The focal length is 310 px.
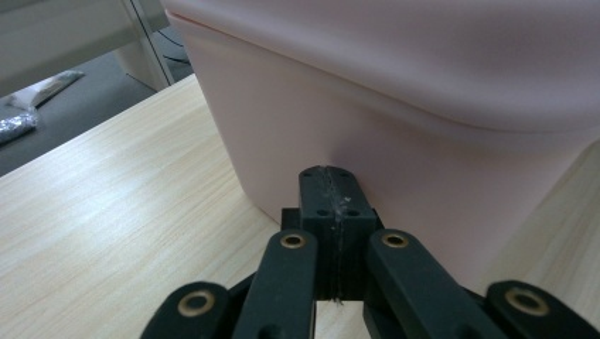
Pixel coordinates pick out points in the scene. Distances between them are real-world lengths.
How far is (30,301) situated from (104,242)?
4.7cm

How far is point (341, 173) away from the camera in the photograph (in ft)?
0.33

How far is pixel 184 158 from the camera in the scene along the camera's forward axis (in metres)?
0.26

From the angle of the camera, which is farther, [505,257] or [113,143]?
[113,143]

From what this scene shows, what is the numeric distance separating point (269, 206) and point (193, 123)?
0.462 feet

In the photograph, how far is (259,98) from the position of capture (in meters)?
0.12

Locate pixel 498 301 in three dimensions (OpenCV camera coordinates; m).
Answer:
(0.036, 0.024, 0.056)

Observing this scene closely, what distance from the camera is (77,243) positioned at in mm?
207

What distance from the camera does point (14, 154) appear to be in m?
1.34

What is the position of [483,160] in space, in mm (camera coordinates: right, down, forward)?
(40, -2, 66)

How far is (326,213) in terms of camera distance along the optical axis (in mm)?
81

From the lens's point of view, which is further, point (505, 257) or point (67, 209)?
point (67, 209)

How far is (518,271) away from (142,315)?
205 millimetres

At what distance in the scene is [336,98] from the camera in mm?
84

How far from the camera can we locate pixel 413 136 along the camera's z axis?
0.240ft

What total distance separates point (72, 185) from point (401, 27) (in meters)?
0.28

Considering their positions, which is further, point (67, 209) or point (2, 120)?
point (2, 120)

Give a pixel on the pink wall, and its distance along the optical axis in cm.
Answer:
(396, 141), 7.8 cm
